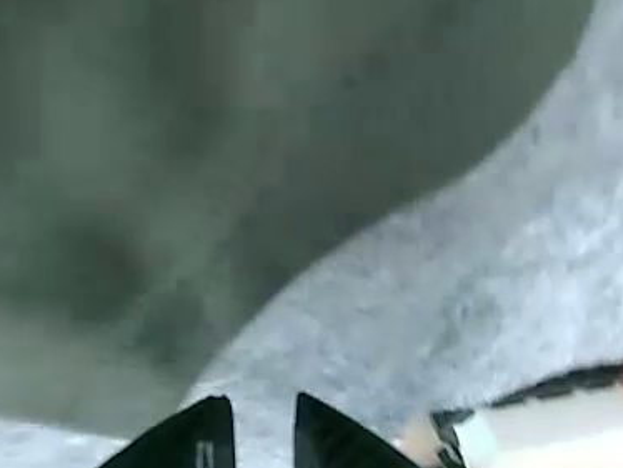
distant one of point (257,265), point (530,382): Point (530,382)
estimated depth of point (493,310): 16.8cm
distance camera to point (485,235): 14.9cm
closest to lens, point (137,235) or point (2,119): Point (2,119)
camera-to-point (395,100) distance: 11.8cm
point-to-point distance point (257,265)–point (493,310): 6.3cm
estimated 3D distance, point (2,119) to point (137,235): 2.8cm
